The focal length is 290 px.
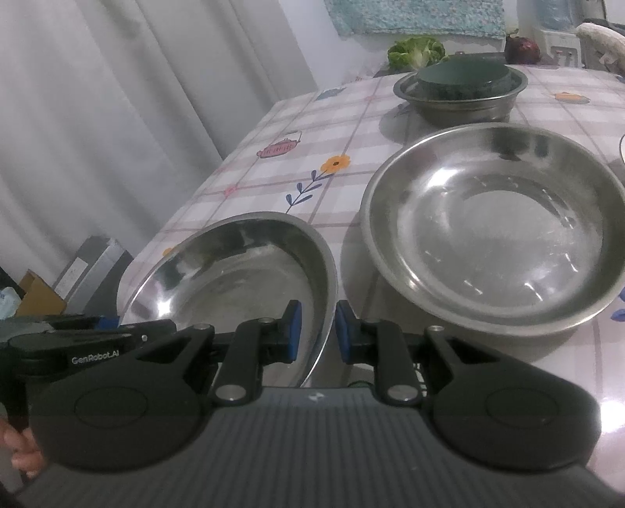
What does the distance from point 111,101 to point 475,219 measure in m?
1.29

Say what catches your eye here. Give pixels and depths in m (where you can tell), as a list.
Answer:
- smaller steel bowl (463,113): 0.250 m
- dark green dish (463,76)

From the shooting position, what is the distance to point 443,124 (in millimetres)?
281

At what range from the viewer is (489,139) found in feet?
0.70

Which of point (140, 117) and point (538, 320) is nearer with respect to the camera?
point (538, 320)

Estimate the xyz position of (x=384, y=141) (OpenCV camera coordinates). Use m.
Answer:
(0.079, -0.111, 0.319)

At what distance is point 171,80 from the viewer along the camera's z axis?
1.05 metres

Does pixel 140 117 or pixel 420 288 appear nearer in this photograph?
pixel 420 288

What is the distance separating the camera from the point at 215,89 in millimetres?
1311

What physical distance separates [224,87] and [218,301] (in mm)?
1502

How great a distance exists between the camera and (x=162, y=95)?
1.06 meters

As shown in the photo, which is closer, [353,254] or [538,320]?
[538,320]

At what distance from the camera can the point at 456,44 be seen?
151.6 centimetres

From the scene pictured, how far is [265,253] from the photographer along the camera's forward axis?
0.697 ft

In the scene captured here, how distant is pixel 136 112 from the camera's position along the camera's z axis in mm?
987

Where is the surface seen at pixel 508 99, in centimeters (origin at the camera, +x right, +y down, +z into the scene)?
(19.3, -13.9, 22.3)

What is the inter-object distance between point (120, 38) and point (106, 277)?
1014mm

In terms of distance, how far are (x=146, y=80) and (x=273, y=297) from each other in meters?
1.30
